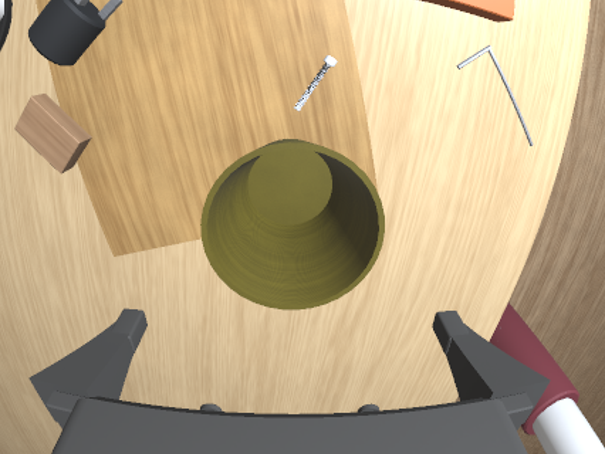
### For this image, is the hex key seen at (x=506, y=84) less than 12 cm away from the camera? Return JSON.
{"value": false}

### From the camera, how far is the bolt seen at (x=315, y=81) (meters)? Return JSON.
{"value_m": 0.213}

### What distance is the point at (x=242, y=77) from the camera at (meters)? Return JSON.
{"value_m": 0.215}

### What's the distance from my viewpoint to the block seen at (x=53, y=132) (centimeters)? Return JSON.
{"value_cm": 20.1}

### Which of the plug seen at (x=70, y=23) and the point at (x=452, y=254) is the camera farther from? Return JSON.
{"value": "point at (x=452, y=254)"}

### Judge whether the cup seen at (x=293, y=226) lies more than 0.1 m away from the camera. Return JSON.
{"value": true}

